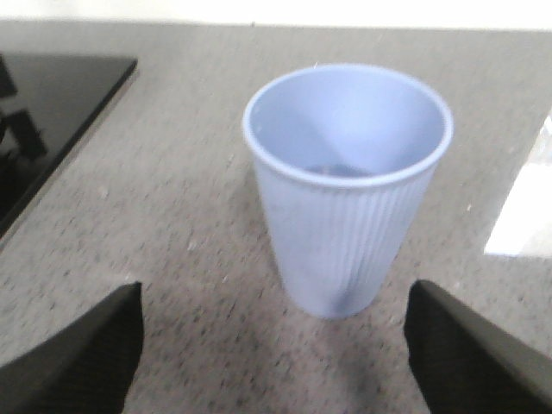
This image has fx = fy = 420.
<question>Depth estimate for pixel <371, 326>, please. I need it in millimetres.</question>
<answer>Estimated at 220mm.</answer>
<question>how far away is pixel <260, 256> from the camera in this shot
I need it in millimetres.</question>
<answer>It's about 255mm away.</answer>
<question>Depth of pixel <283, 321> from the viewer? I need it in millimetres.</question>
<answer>Pixel <283, 321> sits about 224mm away.</answer>
